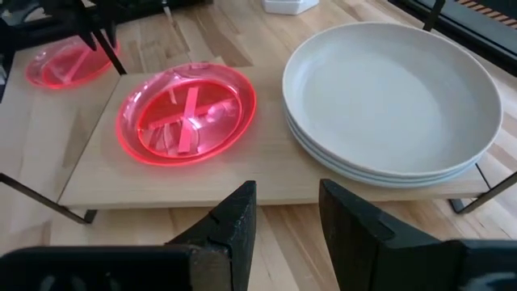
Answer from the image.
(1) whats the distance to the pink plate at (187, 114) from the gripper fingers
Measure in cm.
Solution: 23.0
